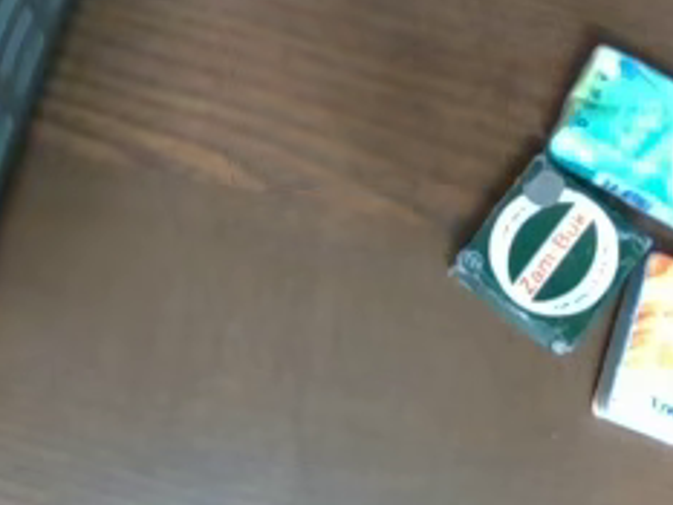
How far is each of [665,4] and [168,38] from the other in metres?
0.231

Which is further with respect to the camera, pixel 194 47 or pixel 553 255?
pixel 194 47

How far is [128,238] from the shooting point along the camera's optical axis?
42.5 cm

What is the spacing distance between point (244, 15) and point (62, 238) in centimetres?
12.9

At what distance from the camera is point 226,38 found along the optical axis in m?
0.440

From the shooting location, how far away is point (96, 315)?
0.419m

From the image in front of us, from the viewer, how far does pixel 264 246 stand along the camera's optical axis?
16.67 inches

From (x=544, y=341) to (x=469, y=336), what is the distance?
0.036m

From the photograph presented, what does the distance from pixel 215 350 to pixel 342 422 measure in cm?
6.4

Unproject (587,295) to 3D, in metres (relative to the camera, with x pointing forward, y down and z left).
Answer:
(0.393, 0.018, -0.107)

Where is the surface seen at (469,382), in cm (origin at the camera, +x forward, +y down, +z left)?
(41.2, 5.8, -6.0)

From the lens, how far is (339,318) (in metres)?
0.418

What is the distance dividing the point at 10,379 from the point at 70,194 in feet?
0.278

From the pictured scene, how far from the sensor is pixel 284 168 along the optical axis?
1.409 ft

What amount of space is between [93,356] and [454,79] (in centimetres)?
20.4

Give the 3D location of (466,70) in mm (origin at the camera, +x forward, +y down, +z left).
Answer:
(437, -83, -61)

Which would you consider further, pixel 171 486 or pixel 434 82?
pixel 434 82

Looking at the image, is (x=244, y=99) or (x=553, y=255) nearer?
(x=553, y=255)

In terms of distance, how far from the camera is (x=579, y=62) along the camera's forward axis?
43.8 cm

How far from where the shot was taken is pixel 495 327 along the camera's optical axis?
416 millimetres

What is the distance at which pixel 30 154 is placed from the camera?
432mm
